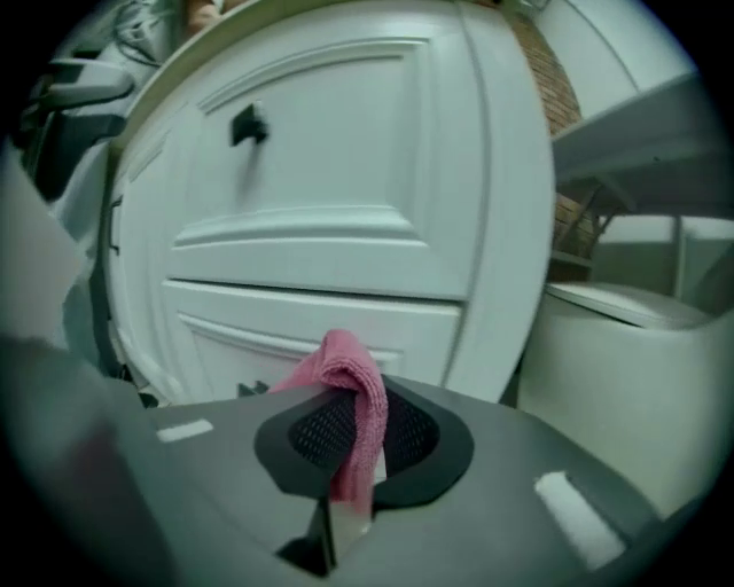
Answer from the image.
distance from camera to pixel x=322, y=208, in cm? About 9.5 cm from the camera.
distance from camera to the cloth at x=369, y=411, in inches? Approximately 3.3 in.
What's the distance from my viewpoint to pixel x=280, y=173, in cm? About 9.3 cm.
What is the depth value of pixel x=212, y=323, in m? Somewhere near 0.124 m.
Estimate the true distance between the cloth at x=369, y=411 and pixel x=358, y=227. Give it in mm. 101 mm
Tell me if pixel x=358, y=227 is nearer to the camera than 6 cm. No.
